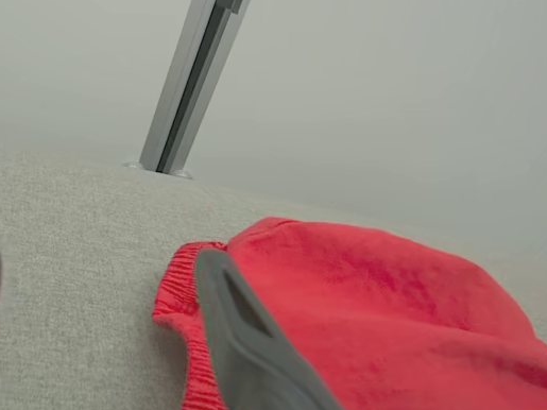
Question: Which has the larger depth value, the surface at (502,124) or the surface at (57,231)? Reply in plain English.
Answer: In this photo, of the surface at (502,124) and the surface at (57,231), the more distant one is the surface at (502,124).

Question: Which one's nearer, the surface at (229,138) or the surface at (513,342)? Reply in plain English.
Answer: The nearer to the camera, of the surface at (229,138) and the surface at (513,342), is the surface at (513,342).

Question: Compare the surface at (39,200) with the surface at (134,336): which one is closer to the camera? Reply in plain English.
Answer: Between the surface at (39,200) and the surface at (134,336), the one that comes first in depth is the surface at (134,336).

Question: Please report the distance between the lens and the surface at (142,40). Reply in plain English.
Answer: Relative to the camera, the surface at (142,40) sits at a depth of 25.7 in.

